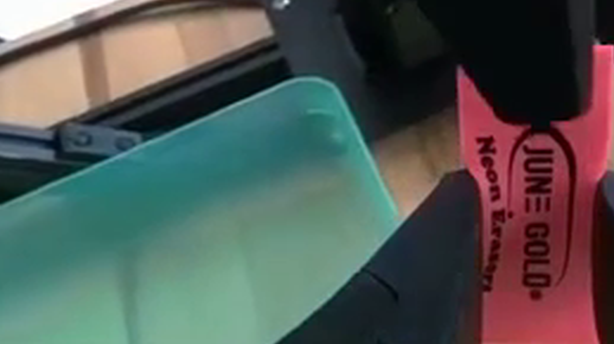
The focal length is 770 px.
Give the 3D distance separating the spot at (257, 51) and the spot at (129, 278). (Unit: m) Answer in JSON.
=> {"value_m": 0.135}
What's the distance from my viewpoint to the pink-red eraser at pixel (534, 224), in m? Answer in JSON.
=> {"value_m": 0.099}
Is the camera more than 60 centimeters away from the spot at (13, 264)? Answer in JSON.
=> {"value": false}
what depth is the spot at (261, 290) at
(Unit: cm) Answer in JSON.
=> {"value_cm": 36.1}
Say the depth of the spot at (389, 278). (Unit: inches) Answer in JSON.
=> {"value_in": 2.9}
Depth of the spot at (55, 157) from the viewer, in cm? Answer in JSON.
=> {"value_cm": 35.6}
